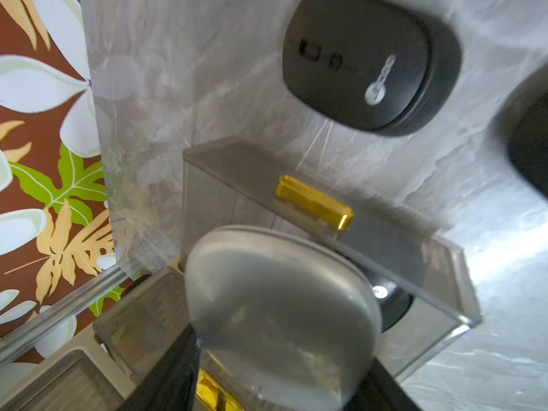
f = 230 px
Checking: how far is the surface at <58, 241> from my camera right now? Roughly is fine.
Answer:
About 17 inches
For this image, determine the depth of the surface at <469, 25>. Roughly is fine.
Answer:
About 5 inches
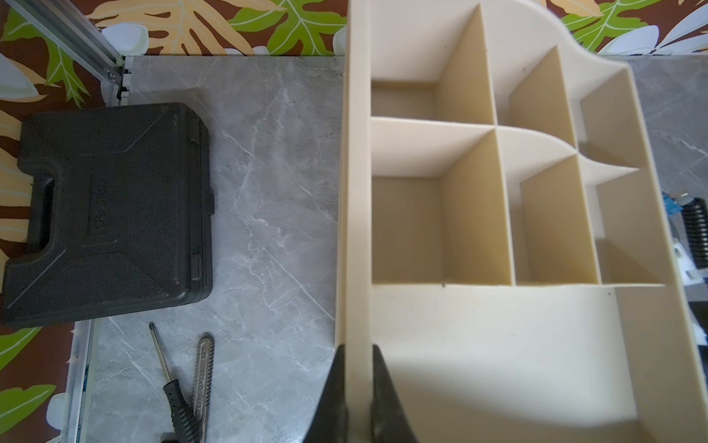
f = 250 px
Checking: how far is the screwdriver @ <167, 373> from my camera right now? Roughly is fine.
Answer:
About 12 inches
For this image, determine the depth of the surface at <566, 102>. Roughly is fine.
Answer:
About 6 inches
